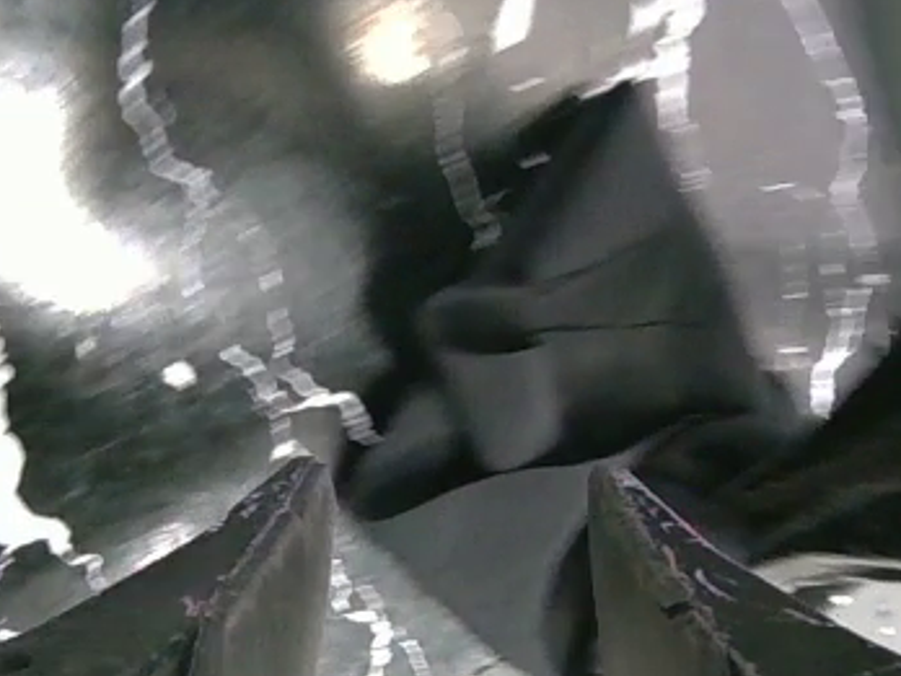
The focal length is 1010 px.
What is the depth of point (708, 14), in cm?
21.1
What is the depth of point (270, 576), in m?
0.105
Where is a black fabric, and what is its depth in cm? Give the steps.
Position in the image: (586, 335)
Edge pixels: (420, 579), (701, 229)
Span in the image = √((701 - 420)² + (579 - 229)²) = 449 px
Actual span ≈ 9.1 cm
Depth = focal length × actual span / span in the image = 1010 × 9.1 / 449 = 20.5 cm
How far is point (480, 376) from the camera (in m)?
0.182
